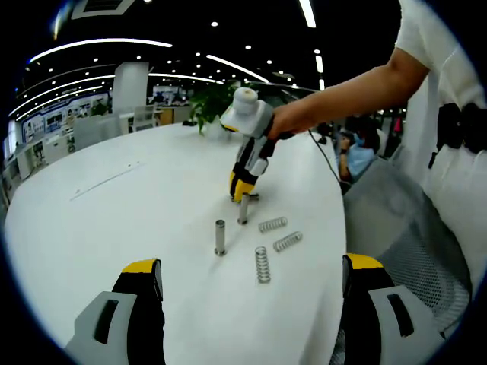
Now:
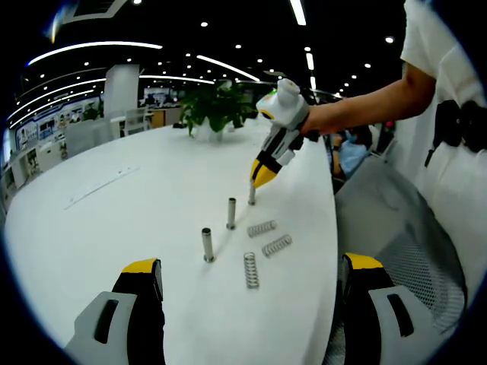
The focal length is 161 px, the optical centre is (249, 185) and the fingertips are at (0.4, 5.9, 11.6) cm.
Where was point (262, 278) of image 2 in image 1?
[273, 273]
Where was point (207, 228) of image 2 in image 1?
[221, 220]
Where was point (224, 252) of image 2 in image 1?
[235, 246]
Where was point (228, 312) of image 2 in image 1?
[238, 307]
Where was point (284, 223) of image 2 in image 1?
[295, 219]
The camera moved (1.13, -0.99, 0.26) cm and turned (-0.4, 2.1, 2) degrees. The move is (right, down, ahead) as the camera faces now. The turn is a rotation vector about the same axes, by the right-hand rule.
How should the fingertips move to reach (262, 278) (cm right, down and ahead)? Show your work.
Match in image 1: (273, 273)
Lens distortion: too large to triangulate
Estimated depth ≈ 19.3 cm
Right of the camera ≈ 1.8 cm
Down from the camera ≈ 12.7 cm
Offset = (right, down, depth) - fingertips = (1.8, 12.7, 19.3) - (0.4, 5.9, 11.6) = (1.4, 6.8, 7.7) cm
Would closing now pinch that exact spot? no
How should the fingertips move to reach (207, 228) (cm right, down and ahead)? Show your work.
Match in image 1: (221, 220)
Lens distortion: small
With the camera's turn undone = (221, 220) rotated by (0.4, -2.1, -2) degrees = (216, 220)
Parallax in x = 216 - 207 = 9 px, too small to triangulate
Estimated depth ≈ 18.8 cm
Right of the camera ≈ -5.2 cm
Down from the camera ≈ 5.3 cm
Offset = (right, down, depth) - fingertips = (-5.2, 5.3, 18.8) - (0.4, 5.9, 11.6) = (-5.6, -0.6, 7.2) cm
Would closing now pinch that exact spot? no
